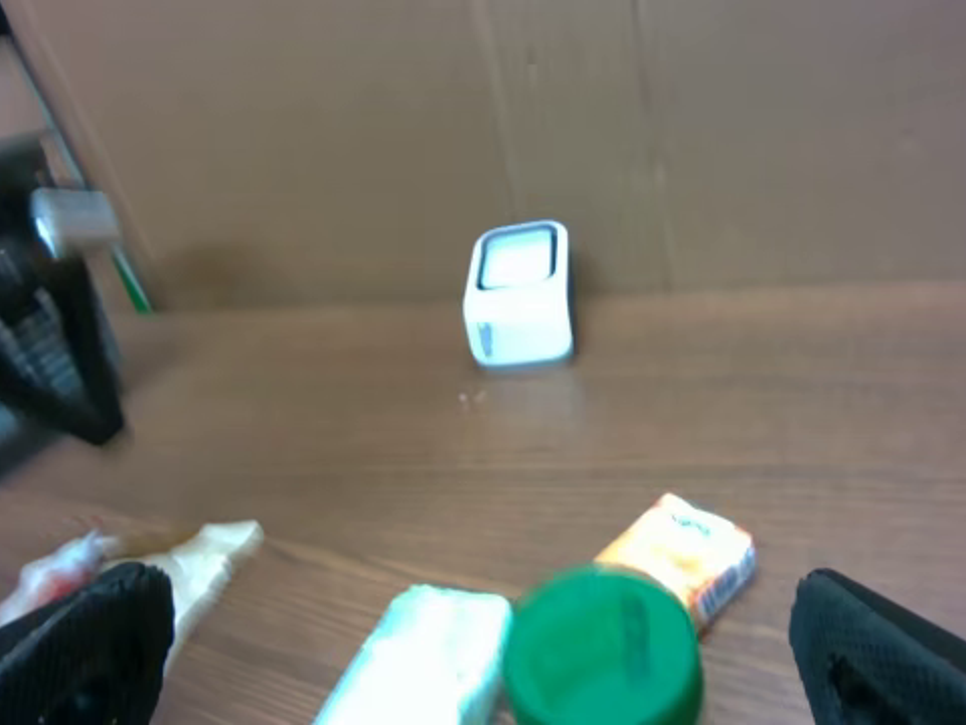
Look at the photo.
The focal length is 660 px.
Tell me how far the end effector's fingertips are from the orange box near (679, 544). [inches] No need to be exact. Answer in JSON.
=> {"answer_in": 10}
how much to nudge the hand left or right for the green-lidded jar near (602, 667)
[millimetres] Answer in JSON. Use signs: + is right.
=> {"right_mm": 37}
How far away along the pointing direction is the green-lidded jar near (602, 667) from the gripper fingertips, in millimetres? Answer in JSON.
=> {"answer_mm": 74}
